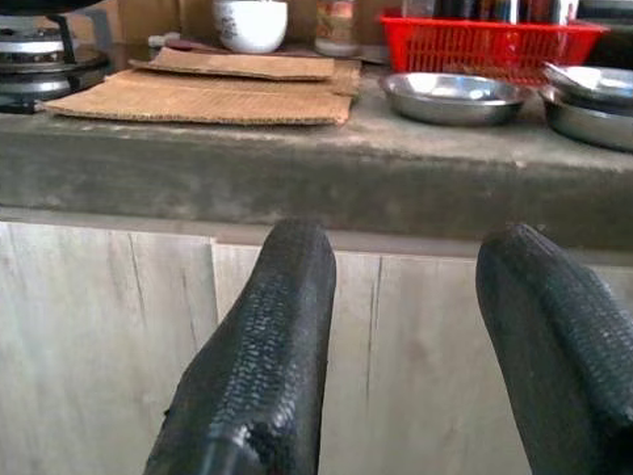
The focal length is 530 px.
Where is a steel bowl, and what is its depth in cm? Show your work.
Pixel: (418, 101)
Endpoints: (387, 94), (520, 106)
Span in pixels = √((520 − 387)² + (106 − 94)²) = 134 px
True span ≈ 13.0 cm
Depth = focal length × true span ÷ span in pixels = 530 × 13.0 ÷ 134 = 51.4 cm
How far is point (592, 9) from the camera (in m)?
0.895
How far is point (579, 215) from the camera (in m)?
0.437
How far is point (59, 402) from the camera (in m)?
0.576
